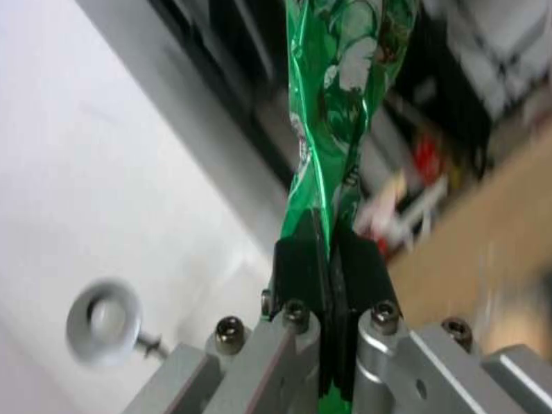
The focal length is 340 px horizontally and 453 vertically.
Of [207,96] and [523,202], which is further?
[207,96]

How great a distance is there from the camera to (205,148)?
81.6 centimetres

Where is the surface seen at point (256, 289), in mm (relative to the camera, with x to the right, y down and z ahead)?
(-46, 149, 810)

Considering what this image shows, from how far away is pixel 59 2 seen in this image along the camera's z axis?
2.478 ft

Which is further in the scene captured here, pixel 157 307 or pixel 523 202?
pixel 157 307

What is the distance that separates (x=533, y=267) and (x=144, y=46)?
84.8cm

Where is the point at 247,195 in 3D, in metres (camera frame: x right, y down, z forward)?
(-0.069, -0.020, 0.845)

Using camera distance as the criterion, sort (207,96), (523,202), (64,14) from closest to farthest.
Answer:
(523,202), (64,14), (207,96)

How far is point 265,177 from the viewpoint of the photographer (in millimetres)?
933

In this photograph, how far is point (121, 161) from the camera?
2.760 feet

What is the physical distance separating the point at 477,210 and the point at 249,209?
1.604 ft

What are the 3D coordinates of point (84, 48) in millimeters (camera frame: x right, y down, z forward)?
(-425, -266, 771)

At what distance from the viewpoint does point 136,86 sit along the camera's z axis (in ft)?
2.493

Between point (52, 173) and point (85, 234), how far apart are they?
14.5cm

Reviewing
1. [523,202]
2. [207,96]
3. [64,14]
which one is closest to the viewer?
[523,202]

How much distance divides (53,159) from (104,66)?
0.866 feet

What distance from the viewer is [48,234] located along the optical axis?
97.8cm

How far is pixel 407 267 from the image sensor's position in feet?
2.117

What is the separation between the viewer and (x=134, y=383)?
109.4 cm

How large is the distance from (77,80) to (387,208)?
938 millimetres

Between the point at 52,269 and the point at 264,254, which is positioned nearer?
the point at 264,254

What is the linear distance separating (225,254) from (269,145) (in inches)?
9.18

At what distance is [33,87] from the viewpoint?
0.839 m
